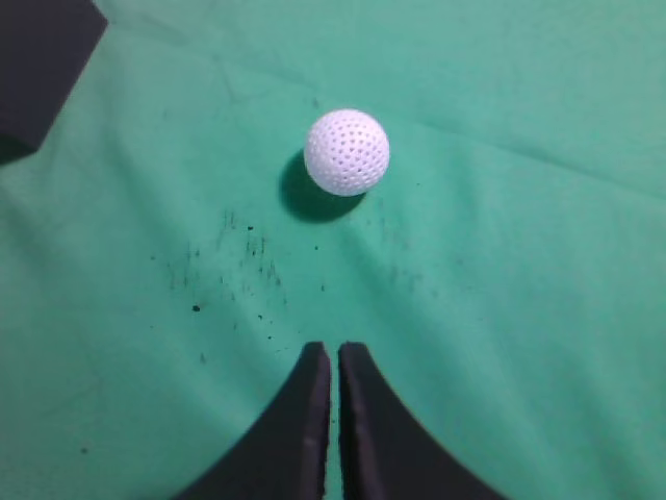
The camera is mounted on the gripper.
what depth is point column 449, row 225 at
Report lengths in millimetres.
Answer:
265
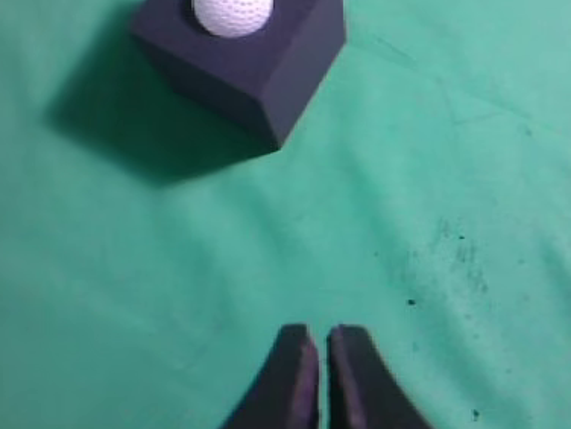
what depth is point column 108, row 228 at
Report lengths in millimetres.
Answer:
450
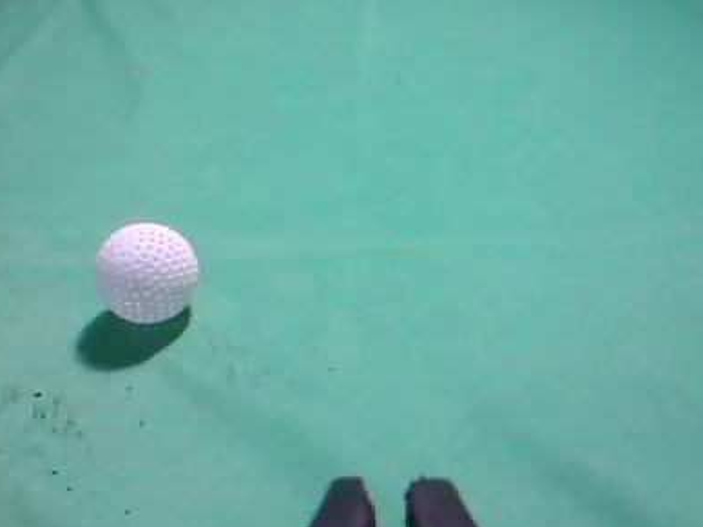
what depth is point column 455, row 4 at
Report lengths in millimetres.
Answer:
635
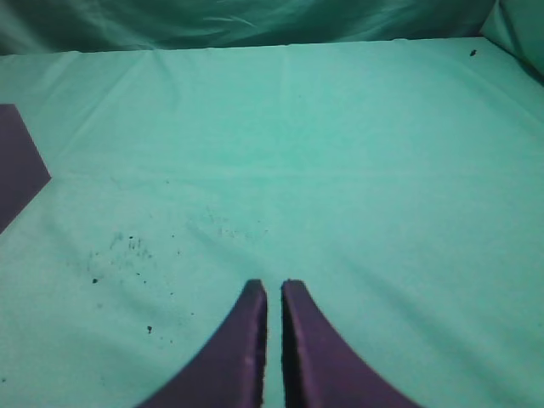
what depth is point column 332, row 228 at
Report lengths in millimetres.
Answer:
337
